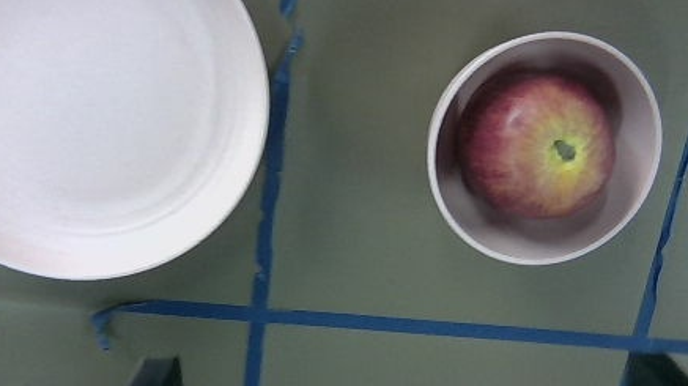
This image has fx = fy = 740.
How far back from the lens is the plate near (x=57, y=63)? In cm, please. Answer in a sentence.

From the lens, the plate near (x=57, y=63) is about 37.9 centimetres away.

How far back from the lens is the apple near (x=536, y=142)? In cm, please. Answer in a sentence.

From the lens, the apple near (x=536, y=142) is about 35.3 centimetres away.

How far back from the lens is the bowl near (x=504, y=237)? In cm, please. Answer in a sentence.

From the lens, the bowl near (x=504, y=237) is about 39.3 centimetres away.

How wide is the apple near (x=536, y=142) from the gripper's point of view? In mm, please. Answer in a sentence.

The apple near (x=536, y=142) has a width of 76 millimetres.

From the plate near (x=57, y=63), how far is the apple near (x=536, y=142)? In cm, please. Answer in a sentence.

A straight line from the plate near (x=57, y=63) to the apple near (x=536, y=142) would be 24.4 centimetres long.

